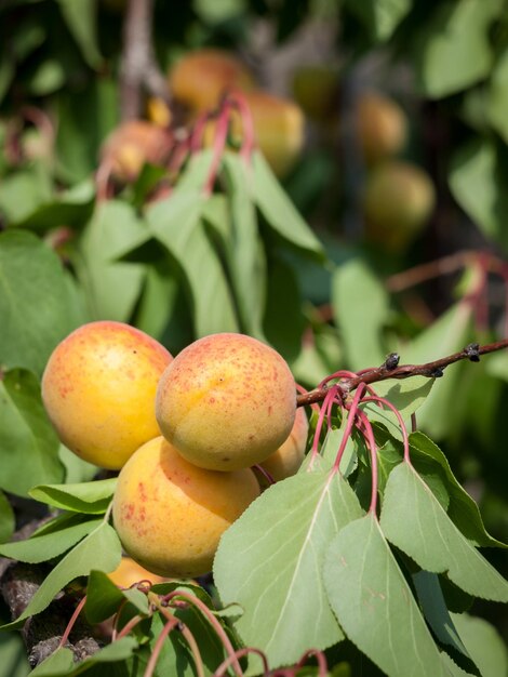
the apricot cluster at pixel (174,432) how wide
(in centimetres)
About 8.2 centimetres, judging by the image.
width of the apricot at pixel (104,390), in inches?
roughly 2.0 inches
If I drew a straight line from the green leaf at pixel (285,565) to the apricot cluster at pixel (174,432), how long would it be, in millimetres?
Best guess: 56 millimetres.
